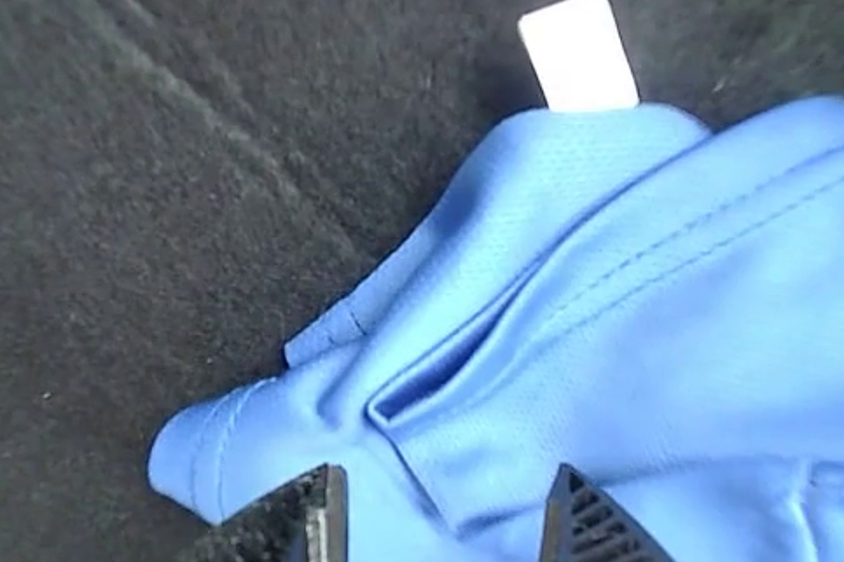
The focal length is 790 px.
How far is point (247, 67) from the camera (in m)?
0.152
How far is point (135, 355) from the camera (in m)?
0.171
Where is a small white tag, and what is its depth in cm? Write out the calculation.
Pixel: (581, 49)
Edge pixels: (537, 72), (622, 44)
Span in the image = sqrt((622 - 537)^2 + (72 - 44)^2) = 89 px
Real span ≈ 1.6 cm
Depth = focal length * real span / span in the image = 790 * 1.6 / 89 = 14.2 cm
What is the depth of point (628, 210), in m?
0.129
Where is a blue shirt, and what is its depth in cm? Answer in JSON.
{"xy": [657, 360], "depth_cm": 13.1}
